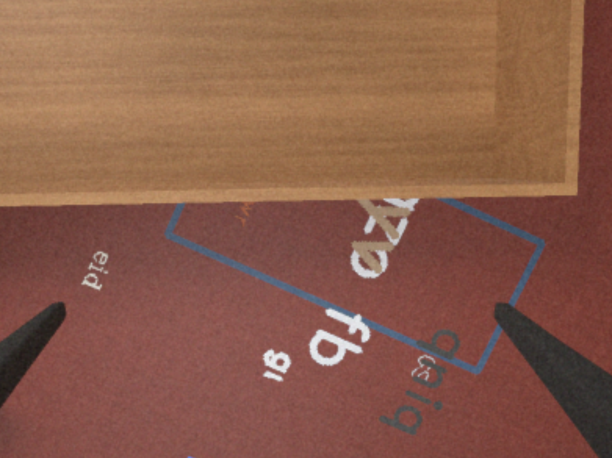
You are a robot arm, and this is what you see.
front-most of the bin at [171, 10], the spot at pixel [154, 455] ... bin at [171, 10]
the spot at pixel [91, 42] range from camera (inches) ... 7.0
the spot at pixel [54, 450] observed depth (inches) ... 8.3
the spot at pixel [52, 266] depth (inches) ... 7.7
the spot at pixel [334, 8] z distance from camera (inches) ... 7.4
the spot at pixel [576, 72] distance from lens (inches) ... 6.1
